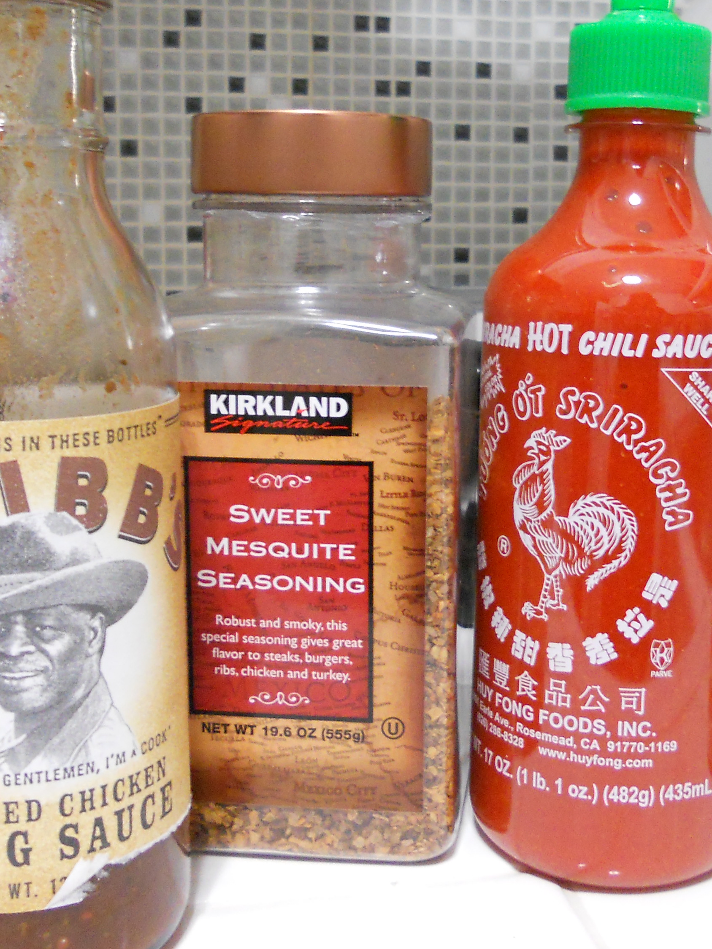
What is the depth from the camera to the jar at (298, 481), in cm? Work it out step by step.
Edge pixels: (317, 109), (317, 858)
Actual span across the line of sight: about 18.6 cm
Span in pixels = 858 - 109 = 749 px
Focal length: about 1320 px
Depth = focal length * actual span / span in pixels = 1320 * 18.6 / 749 = 32.8 cm
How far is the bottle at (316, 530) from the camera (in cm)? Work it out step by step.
Edge pixels: (316, 112), (316, 857)
Actual span across the line of sight: about 18.5 cm
Span in pixels = 857 - 112 = 745 px
Depth = focal length * actual span / span in pixels = 1320 * 18.5 / 745 = 32.8 cm
